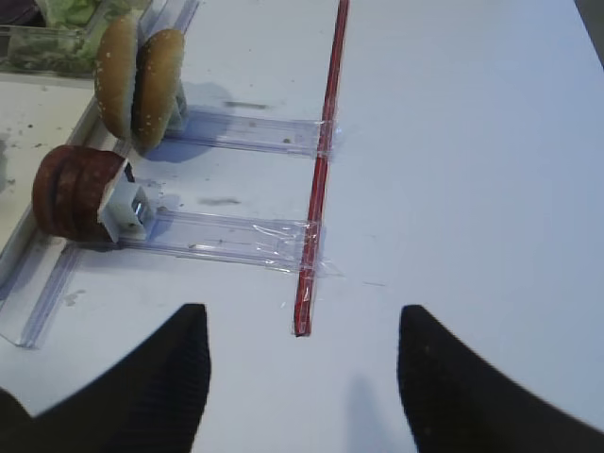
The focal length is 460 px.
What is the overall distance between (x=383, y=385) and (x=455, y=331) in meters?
0.228

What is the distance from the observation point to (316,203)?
358 millimetres

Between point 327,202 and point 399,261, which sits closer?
point 399,261

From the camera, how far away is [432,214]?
0.353m

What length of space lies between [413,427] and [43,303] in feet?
0.995

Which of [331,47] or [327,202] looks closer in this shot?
[327,202]

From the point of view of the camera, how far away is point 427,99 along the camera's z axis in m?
0.432

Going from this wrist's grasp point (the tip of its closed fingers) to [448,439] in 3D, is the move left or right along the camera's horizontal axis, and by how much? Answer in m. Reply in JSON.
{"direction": "right", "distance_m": 0.020}

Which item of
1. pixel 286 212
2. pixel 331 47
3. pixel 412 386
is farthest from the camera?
pixel 331 47

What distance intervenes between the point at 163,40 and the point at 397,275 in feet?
0.780

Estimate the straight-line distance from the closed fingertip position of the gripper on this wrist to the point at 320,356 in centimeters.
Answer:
17.8

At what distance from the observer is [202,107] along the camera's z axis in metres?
0.419

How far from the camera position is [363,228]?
1.130 ft

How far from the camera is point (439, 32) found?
496mm

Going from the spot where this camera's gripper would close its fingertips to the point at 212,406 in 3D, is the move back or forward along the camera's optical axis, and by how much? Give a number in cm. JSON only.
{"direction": "back", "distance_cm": 3.7}

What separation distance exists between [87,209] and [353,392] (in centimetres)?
19.8

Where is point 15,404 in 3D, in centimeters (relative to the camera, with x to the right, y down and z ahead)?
(-16.6, 11.0, 26.6)

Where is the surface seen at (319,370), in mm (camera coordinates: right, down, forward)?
(9, 96, 282)

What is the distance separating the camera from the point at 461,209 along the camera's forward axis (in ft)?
1.172

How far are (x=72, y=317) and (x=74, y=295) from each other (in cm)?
1.6

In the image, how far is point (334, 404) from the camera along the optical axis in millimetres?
271

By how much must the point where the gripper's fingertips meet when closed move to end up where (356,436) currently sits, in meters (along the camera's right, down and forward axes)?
(0.029, 0.093, 0.142)

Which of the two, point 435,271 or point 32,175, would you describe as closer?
point 435,271

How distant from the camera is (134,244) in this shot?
0.331 meters

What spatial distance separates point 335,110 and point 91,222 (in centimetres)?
22.9

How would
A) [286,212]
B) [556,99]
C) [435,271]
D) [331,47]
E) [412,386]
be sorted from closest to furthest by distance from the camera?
[412,386], [435,271], [286,212], [556,99], [331,47]

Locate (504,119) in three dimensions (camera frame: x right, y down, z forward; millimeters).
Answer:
(180, -84, 417)
